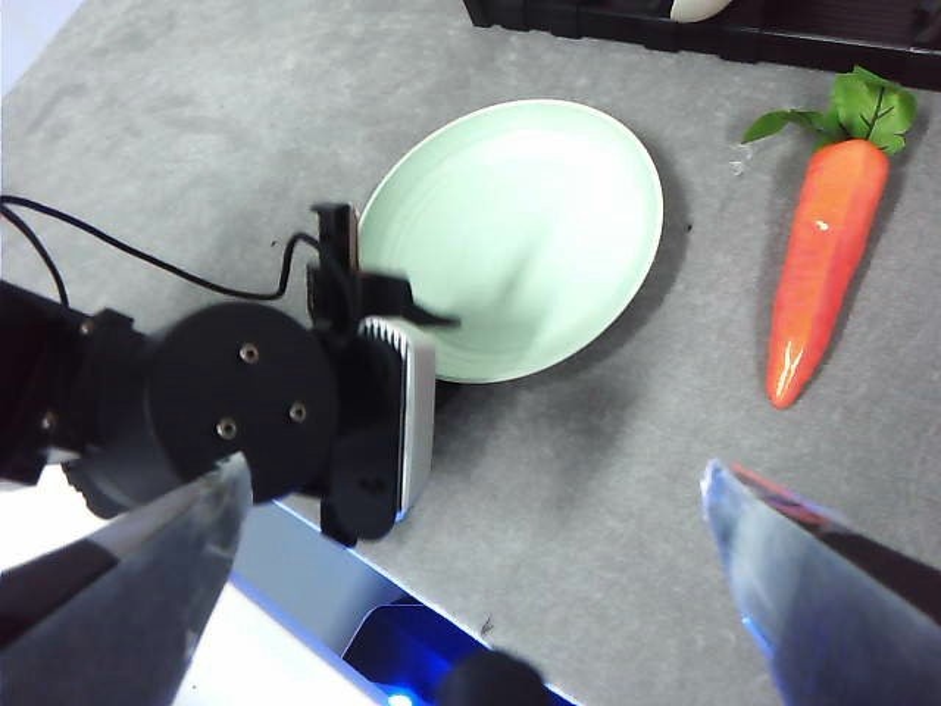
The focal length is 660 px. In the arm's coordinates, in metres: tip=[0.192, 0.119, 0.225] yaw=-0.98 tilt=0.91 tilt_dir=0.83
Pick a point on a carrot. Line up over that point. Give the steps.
Carrot: at (871, 113)
Where the gripper would land: (614, 617)
Gap right in the image ≈ 0.160 m
Gap up in the image ≈ 0.235 m
Image right, in the arm's axes = (cos(yaw), sin(yaw)) = (cos(-0.98), sin(-0.98)) = (0.557, -0.830)
Image up, in the arm's axes = (-sin(yaw), cos(yaw)) = (0.830, 0.557)
Move = gap right × image right + gap up × image up = 0.160 × (0.557, -0.830) + 0.235 × (0.830, 0.557) = (0.284, -0.002) m
Goal = tip + move = (0.192, 0.119) + (0.284, -0.002) = (0.476, 0.117) m
Distance to move = √(0.284² + (-0.002)²) = 0.284 m
Lined up already (within 0.02 m)? 0.284 ≥ 0.02, so no
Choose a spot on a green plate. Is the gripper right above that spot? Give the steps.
Green plate: at (521, 214)
Where the gripper would land: (614, 617)
Gap right in the image ≈ -0.035 m
Gap up in the image ≈ 0.245 m
Image right, in the arm's axes = (cos(yaw), sin(yaw)) = (cos(-0.98), sin(-0.98)) = (0.557, -0.830)
Image up, in the arm's axes = (-sin(yaw), cos(yaw)) = (0.830, 0.557)
Move = gap right × image right + gap up × image up = -0.035 × (0.557, -0.830) + 0.245 × (0.830, 0.557) = (0.184, 0.166) m
Goal = tip + move = (0.192, 0.119) + (0.184, 0.166) = (0.376, 0.285) m
Distance to move = √(0.184² + 0.166²) = 0.248 m
Lined up (within 0.02 m)? 0.248 ≥ 0.02, so no
